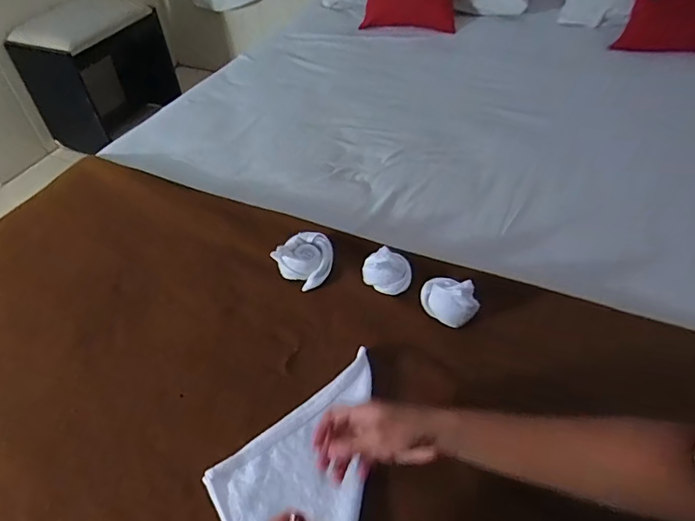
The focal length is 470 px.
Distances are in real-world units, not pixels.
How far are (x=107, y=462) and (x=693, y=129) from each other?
1366 mm

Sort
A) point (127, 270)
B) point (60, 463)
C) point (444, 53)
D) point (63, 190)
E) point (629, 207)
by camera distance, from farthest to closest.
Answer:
1. point (444, 53)
2. point (629, 207)
3. point (63, 190)
4. point (127, 270)
5. point (60, 463)

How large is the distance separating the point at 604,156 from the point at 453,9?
0.690 metres

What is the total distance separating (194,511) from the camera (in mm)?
501

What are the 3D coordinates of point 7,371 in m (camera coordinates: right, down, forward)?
(-0.449, 0.147, 0.583)

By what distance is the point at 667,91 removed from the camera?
1253 mm

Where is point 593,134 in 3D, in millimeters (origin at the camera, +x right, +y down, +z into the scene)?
(560, -289, 1132)

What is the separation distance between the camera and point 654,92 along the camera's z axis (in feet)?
4.091

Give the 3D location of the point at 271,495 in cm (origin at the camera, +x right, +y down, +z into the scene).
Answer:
(-8.2, 25.1, 49.6)

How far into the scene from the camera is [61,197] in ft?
2.656

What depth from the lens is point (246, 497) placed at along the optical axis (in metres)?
0.492

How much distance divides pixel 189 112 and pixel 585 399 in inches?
39.96

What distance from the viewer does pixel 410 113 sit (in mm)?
1075

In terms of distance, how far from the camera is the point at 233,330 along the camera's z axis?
0.641 metres

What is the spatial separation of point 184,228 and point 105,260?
13.3 cm

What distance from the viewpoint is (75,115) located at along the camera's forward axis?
1871 millimetres

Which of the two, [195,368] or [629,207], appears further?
[629,207]

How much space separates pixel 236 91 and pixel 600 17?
1109mm

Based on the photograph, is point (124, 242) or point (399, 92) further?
point (399, 92)

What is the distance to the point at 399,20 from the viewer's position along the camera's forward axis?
4.699 feet

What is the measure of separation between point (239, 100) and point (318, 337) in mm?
747

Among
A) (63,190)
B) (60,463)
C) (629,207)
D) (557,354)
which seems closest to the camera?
(60,463)
